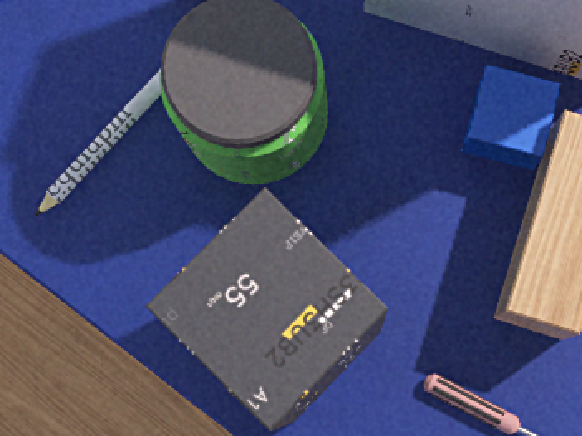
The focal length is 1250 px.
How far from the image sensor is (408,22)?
0.70 metres

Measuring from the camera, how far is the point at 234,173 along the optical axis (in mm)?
666

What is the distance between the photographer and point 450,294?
689mm

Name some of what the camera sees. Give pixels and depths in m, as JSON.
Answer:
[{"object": "screwdriver", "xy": [489, 413], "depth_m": 0.668}]

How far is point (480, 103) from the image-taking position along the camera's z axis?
2.167 feet

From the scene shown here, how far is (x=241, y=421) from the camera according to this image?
685 millimetres

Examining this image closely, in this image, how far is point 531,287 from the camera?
0.63m

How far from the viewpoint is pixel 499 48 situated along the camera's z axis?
69.7 centimetres
